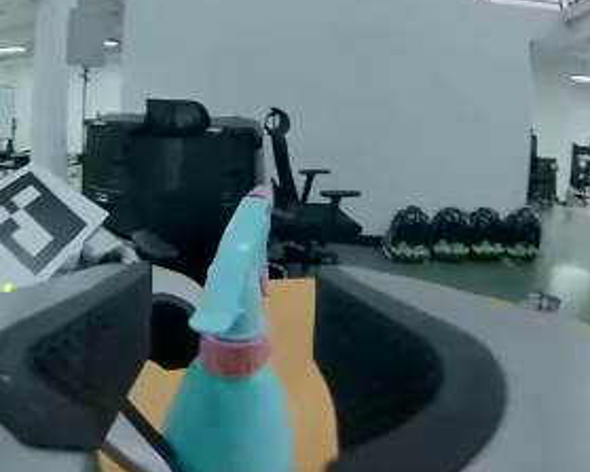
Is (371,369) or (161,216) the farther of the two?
(161,216)

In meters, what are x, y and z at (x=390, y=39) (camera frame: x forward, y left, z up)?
(2.154, -0.809, 1.448)

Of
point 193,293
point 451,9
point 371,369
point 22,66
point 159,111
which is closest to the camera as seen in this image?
point 371,369

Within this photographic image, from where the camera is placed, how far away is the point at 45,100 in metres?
1.92

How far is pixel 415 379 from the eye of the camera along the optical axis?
7.0cm

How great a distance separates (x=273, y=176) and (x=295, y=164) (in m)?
0.35

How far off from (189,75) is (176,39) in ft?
1.22

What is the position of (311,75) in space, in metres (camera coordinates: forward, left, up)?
(2.268, -0.169, 1.215)

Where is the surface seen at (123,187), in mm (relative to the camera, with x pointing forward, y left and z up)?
(2129, 1245, 295)

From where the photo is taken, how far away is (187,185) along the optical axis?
5.011 ft

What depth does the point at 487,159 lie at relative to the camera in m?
2.48

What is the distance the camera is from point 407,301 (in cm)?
7.8

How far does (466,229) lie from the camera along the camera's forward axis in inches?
99.79

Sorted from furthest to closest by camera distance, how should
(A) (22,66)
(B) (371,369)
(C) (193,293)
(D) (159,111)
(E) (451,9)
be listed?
(A) (22,66), (E) (451,9), (D) (159,111), (C) (193,293), (B) (371,369)

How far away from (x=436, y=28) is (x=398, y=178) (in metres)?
1.24

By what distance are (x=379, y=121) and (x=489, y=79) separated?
1.00 metres

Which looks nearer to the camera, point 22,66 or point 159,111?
point 159,111

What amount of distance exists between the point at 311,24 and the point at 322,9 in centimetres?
15.3

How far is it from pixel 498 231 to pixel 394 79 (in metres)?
1.46

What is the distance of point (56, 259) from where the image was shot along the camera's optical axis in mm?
146

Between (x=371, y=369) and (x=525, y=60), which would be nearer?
(x=371, y=369)

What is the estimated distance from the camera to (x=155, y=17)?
220.1 cm

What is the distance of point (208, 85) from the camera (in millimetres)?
2343
